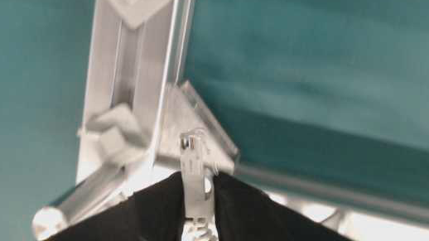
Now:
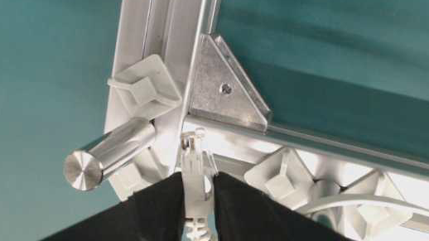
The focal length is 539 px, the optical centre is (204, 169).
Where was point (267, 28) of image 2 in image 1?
[232, 75]
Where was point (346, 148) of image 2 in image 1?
[310, 188]
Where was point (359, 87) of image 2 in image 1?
[321, 129]
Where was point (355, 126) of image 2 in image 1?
[319, 166]
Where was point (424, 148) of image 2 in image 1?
[385, 186]
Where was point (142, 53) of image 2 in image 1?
[110, 104]
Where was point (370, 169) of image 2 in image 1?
[332, 210]
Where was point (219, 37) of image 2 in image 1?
[185, 85]
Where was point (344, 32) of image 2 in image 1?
[305, 78]
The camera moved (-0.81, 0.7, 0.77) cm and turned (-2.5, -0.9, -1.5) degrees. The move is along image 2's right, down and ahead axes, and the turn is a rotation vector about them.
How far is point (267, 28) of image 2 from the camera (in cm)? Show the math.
In image 1: (232, 75)
Lens distortion: small
With the camera's turn undone = (232, 75) rotated by (2.5, 0.9, 1.5) degrees = (244, 51)
Shift in x = 244 - 267 = -23 px
Pixels from centre = 244 - 204 = 40 px
Depth = (focal length * move right - pixels from centre * move ahead) / shift = (539 * (-0.81) - 40 * 0.77) / (-23) = (-436.59 - 30.8) / (-23) = -467.39 / (-23) = 20.3 cm
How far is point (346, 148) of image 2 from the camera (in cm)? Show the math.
In image 1: (310, 188)
Lens distortion: small
With the camera's turn undone = (310, 188) rotated by (2.5, 0.9, 1.5) degrees = (319, 167)
Shift in x = 319 - 346 = -27 px
Pixels from centre = 319 - 204 = 115 px
Depth = (focal length * move right - pixels from centre * move ahead) / shift = (539 * (-0.81) - 115 * 0.77) / (-27) = (-436.59 - 88.55) / (-27) = -525.14 / (-27) = 19.4 cm
